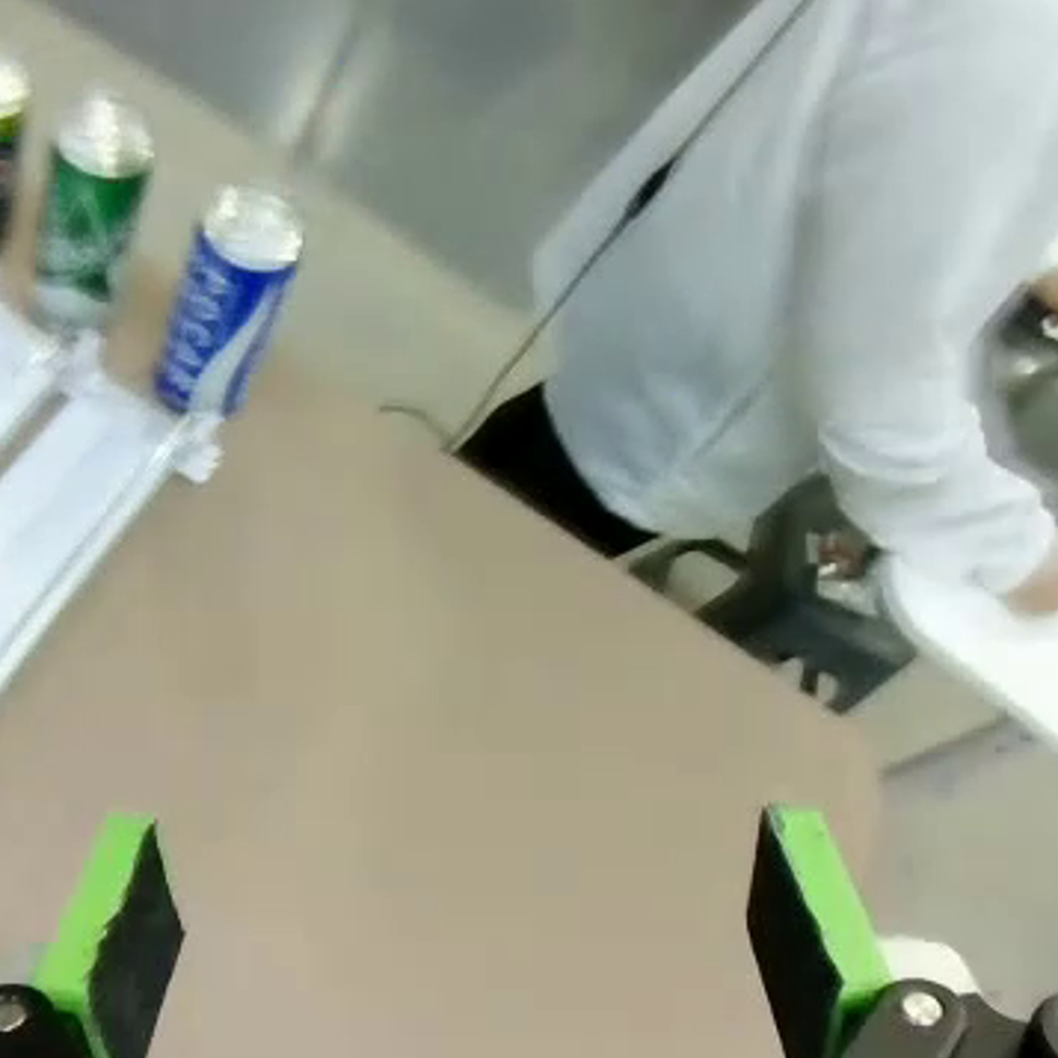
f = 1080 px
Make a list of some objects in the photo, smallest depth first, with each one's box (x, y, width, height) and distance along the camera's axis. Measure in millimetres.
- green soda can: [36, 92, 118, 240]; 466 mm
- blue soda can: [154, 187, 148, 228]; 478 mm
- black chair: [631, 477, 285, 237]; 1409 mm

